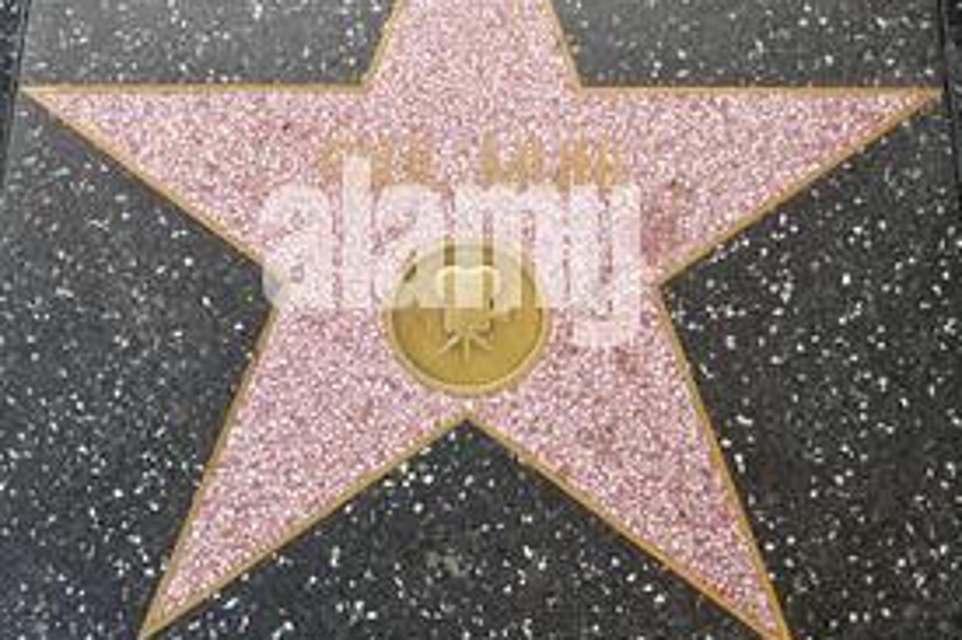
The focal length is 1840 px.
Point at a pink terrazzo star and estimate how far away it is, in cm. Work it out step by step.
Position in the image: (449, 106)
Endpoints: (43, 106), (925, 99)
Apparent size = sqrt((925 - 43)**2 + (106 - 99)**2) = 882 px
Real size ~ 79.4 cm
Distance from the camera = focal length * real size / apparent size = 1840 * 79.4 / 882 = 165.6 cm
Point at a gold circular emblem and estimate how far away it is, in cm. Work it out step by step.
Position in the image: (467, 320)
Endpoints: (386, 320), (547, 316)
Apparent size = sqrt((547 - 386)**2 + (320 - 316)**2) = 161 px
Real size ~ 14.3 cm
Distance from the camera = focal length * real size / apparent size = 1840 * 14.3 / 161 = 163.4 cm
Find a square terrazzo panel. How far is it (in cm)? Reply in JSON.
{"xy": [477, 501], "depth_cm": 161.4}
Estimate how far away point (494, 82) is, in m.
1.689
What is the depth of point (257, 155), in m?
1.676
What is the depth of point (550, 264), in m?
1.647
